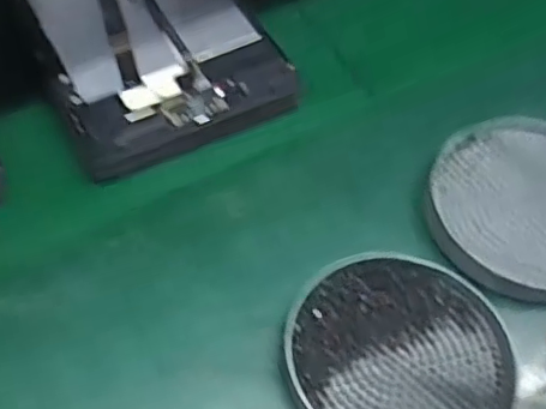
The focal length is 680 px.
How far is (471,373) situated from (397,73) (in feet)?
0.74

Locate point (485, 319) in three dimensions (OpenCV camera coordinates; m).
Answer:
(0.108, 0.063, 0.399)

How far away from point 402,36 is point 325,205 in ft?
0.58

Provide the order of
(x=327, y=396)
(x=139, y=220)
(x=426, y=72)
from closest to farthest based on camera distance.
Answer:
(x=327, y=396) < (x=139, y=220) < (x=426, y=72)

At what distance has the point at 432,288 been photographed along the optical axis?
0.41 m

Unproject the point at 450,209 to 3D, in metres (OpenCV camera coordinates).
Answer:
(0.098, 0.004, 0.437)

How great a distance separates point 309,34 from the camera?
0.53 metres

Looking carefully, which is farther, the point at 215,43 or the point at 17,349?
the point at 215,43

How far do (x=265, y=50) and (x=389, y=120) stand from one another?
0.308ft

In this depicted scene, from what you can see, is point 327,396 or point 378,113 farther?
point 378,113

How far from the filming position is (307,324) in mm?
382

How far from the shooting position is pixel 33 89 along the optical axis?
1.424 feet

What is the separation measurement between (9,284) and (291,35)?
11.17 inches

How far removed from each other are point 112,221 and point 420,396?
198 millimetres

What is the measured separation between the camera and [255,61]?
470mm

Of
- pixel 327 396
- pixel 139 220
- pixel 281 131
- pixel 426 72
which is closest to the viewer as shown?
pixel 327 396

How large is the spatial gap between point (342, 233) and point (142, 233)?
122mm

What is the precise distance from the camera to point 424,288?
0.41 metres

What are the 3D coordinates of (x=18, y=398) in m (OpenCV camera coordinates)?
(-0.146, 0.112, 0.361)

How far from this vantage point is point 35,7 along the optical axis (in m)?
0.47

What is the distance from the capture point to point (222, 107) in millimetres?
449

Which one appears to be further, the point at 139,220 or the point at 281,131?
the point at 281,131

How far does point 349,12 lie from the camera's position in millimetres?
549
